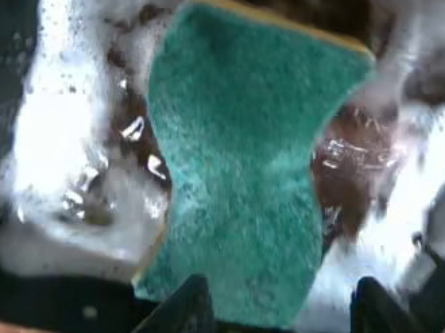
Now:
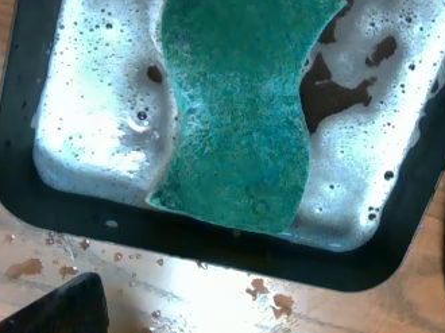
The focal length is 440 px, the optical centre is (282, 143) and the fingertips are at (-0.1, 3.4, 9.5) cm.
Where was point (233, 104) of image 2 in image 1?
[232, 189]
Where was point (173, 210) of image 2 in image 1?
[162, 300]
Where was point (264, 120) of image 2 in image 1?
[269, 201]
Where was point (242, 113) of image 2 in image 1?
[242, 199]
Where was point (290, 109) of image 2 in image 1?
[298, 185]
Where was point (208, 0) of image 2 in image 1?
[203, 67]
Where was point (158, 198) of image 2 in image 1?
[144, 287]
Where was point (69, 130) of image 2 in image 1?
[39, 195]
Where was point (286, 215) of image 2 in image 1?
[295, 304]
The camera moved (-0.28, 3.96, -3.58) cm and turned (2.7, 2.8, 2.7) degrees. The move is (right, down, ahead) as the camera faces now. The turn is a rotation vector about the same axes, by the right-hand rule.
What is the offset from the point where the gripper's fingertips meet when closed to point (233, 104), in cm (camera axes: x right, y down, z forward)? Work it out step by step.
Match in image 1: (232, 189)
Lens distortion: small
Corrected for the turn = (232, 189) rotated by (-2.7, -2.8, -2.7) degrees = (212, 213)
Disparity in y = 213 - 104 = 109 px
Pixels from centre = 213 - 143 = 70 px
Depth = (focal length * move down - pixels from centre * move ahead) / disparity = (440 * 3.96 - 70 * (-3.58)) / 109 = (1742.4 - (-250.6)) / 109 = 1993 / 109 = 18.3 cm
Right of the camera = (x - centre x) * depth / focal length = (233 - 282) * 18.3 / 440 = -2.0 cm
Down from the camera = (y - centre y) * depth / focal length = (104 - 143) * 18.3 / 440 = -1.6 cm
From the fingertips = (right, down, depth) - fingertips = (-2.0, -1.6, 18.3) - (-0.1, 3.4, 9.5) = (-1.9, -5.0, 8.8) cm
Is that point where the fingertips would close? no
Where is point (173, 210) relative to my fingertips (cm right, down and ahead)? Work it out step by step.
Match in image 1: (162, 300)
Lens distortion: small
Corrected for the turn = (162, 300) rotated by (-2.7, -2.8, -2.7) degrees = (144, 333)
Disparity in y = 333 - 210 = 123 px
Pixels from centre = 333 - 143 = 190 px
Depth = (focal length * move down - pixels from centre * move ahead) / disparity = (440 * 3.96 - 190 * (-3.58)) / 123 = (1742.4 - (-680.2)) / 123 = 2422.6 / 123 = 19.7 cm
Right of the camera = (x - centre x) * depth / focal length = (173 - 282) * 19.7 / 440 = -4.9 cm
Down from the camera = (y - centre y) * depth / focal length = (210 - 143) * 19.7 / 440 = 3.0 cm
From the fingertips = (right, down, depth) - fingertips = (-4.9, 3.0, 19.7) - (-0.1, 3.4, 9.5) = (-4.8, -0.4, 10.2) cm
Is that point where the fingertips would close? no
